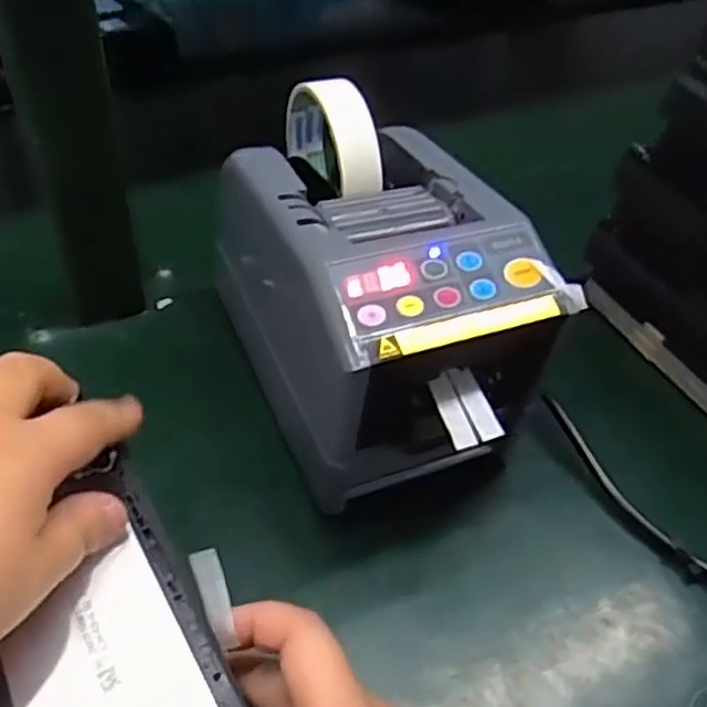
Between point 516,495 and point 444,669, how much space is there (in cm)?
10.6

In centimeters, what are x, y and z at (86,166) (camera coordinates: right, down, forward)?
(-13.9, -9.8, 38.6)

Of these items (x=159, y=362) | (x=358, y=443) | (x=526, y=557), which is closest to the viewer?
(x=358, y=443)

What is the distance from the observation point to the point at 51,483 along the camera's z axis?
0.233 metres

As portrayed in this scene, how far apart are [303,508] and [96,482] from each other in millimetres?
119

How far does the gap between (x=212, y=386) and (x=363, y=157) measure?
0.156 m

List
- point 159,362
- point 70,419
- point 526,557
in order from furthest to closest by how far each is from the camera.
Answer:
point 159,362
point 526,557
point 70,419

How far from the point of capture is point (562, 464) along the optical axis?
40.5 cm

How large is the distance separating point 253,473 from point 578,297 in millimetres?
181

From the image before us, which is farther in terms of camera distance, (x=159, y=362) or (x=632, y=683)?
(x=159, y=362)

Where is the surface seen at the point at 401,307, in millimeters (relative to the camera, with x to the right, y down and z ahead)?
(19, -18, 291)

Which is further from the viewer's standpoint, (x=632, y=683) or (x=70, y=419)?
(x=632, y=683)

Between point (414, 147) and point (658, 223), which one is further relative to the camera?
point (658, 223)

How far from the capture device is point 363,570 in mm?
350

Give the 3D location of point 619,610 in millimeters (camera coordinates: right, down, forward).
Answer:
(123, 119, 343)

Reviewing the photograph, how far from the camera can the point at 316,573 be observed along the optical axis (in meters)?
0.346

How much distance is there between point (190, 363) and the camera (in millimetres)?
431

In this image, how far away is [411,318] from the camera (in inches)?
11.50

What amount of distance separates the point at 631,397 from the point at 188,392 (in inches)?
11.10

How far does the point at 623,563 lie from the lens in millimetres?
357

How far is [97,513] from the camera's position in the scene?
0.254m

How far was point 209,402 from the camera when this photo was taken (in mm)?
410

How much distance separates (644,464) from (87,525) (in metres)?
0.364
